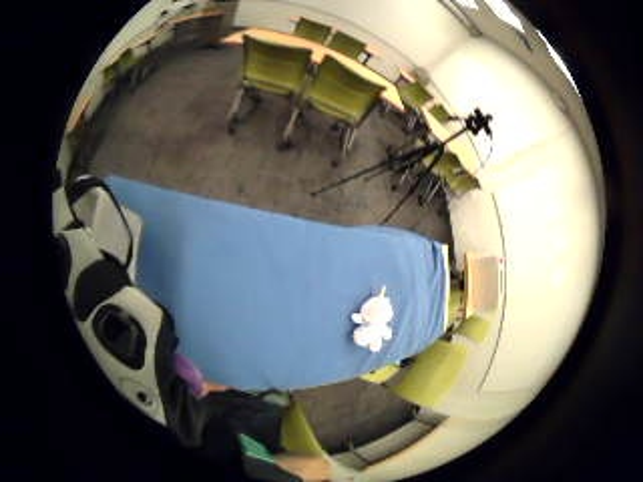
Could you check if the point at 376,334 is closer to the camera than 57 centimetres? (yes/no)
yes

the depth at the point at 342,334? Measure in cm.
35.5 centimetres

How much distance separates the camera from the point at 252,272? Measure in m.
0.296 metres

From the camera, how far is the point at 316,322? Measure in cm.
33.3 centimetres

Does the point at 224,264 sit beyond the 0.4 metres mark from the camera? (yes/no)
no

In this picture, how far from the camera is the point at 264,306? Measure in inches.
11.5 inches

